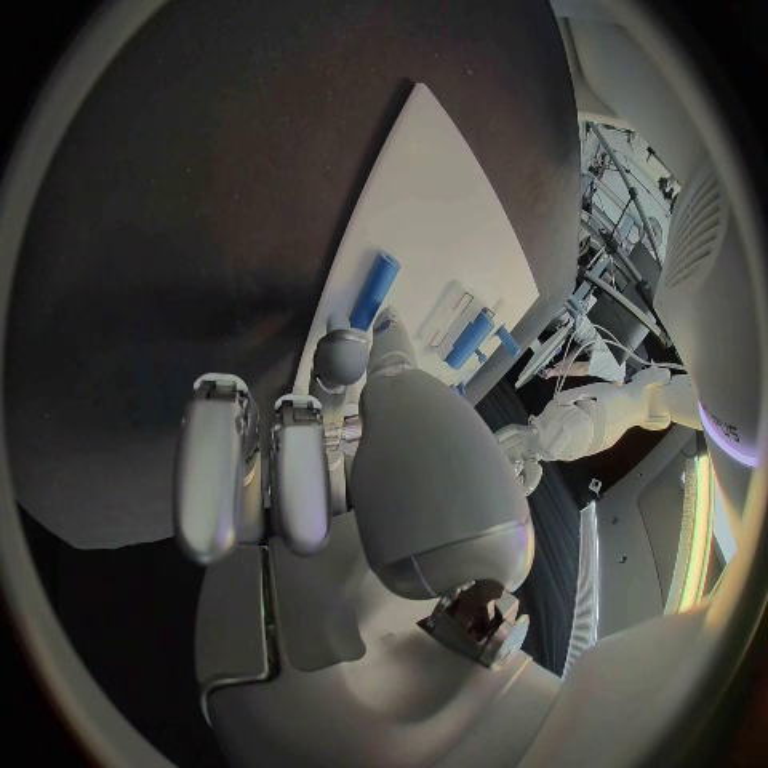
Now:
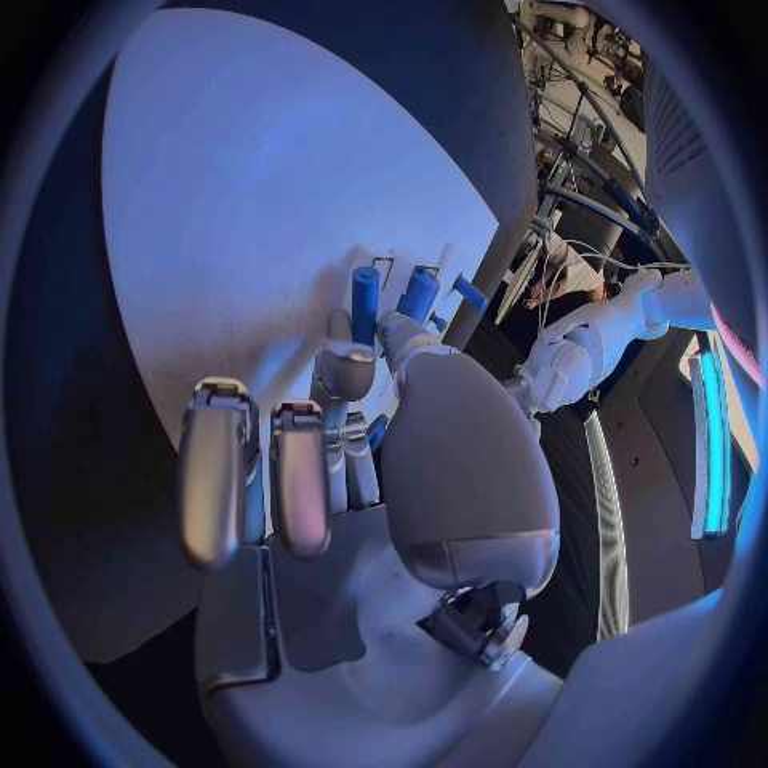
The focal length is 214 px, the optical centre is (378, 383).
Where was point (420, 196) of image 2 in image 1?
[495, 261]
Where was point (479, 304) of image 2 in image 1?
[513, 352]
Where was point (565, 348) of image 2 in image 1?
[574, 411]
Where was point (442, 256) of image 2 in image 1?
[496, 306]
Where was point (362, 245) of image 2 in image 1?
[458, 281]
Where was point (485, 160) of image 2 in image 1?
[539, 246]
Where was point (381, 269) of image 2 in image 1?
[465, 300]
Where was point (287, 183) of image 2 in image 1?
[442, 229]
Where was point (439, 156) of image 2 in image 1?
[512, 239]
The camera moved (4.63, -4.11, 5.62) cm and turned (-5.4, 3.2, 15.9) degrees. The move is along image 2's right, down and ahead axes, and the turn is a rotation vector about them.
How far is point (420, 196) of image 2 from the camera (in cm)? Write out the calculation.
Same point in image 1: (495, 261)
Lens distortion: too large to triangulate
Estimated depth ≈ 12.2 cm
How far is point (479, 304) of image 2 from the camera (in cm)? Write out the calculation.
Same point in image 1: (513, 352)
Lens distortion: too large to triangulate
Estimated depth ≈ 22.9 cm
